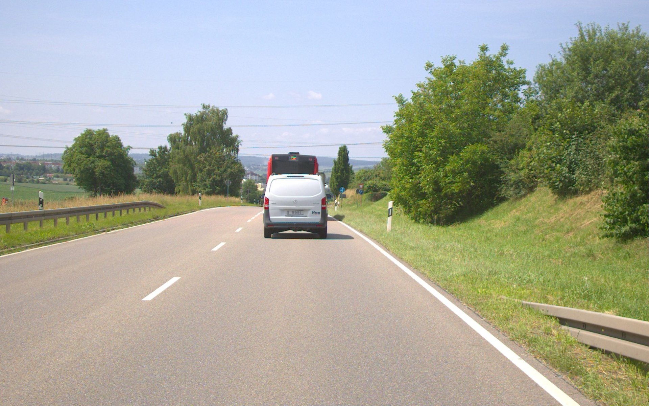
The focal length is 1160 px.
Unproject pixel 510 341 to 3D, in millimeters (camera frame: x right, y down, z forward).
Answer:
(1839, 1384, 11304)

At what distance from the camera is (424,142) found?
50.7m

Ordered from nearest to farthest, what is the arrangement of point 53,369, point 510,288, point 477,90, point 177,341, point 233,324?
1. point 53,369
2. point 177,341
3. point 233,324
4. point 510,288
5. point 477,90

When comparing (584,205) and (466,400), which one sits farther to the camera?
(584,205)

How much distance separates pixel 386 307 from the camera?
14448 millimetres

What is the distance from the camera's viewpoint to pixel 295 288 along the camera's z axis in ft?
55.8

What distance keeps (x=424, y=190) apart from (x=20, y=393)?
141 feet

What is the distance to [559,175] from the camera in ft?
126

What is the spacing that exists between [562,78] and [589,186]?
606 inches

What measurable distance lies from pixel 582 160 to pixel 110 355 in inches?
1154

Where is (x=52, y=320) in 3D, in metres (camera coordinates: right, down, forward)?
(-2.95, 1.33, 12.68)

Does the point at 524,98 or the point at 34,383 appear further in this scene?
the point at 524,98

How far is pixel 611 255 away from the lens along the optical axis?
79.0 feet

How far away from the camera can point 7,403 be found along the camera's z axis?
8.01 m

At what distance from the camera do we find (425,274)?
19.7 metres

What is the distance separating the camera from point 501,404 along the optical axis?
8073mm

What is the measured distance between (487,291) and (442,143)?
3468 centimetres

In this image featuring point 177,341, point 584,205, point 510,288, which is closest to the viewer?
point 177,341

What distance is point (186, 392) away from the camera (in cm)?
850

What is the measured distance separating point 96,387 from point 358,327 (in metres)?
4.25

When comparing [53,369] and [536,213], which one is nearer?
[53,369]

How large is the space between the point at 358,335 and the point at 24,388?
4.06m

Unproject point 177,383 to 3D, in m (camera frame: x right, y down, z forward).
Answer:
(-1.10, 1.39, 8.79)
